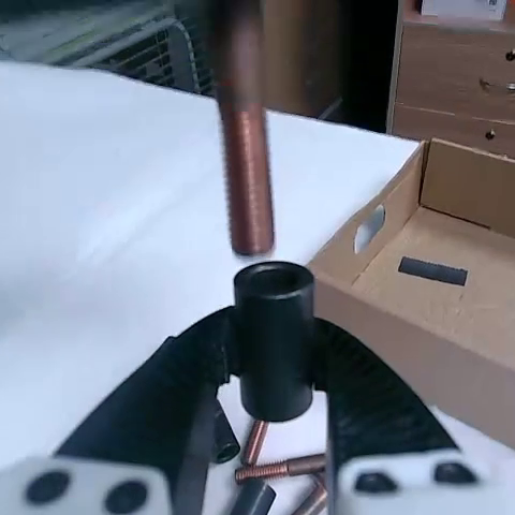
**Question:** I need the width of the sleeve. Tell me briefly.
**Answer:** 0.8 inches, roughly.

**Question:** how long the sleeve is? Tell me briefly.
**Answer:** around 1.7 inches

**Question:** For the log: distance between the cardboard box at [444, 355] and the bolt at [243, 161]? Answer in a sentence.
**Answer:** It's about 7.8 inches.

**Question:** Of the cardboard box and the bolt, which has the smaller depth? Answer in a sentence.
**Answer:** It looks like the bolt is nearer.

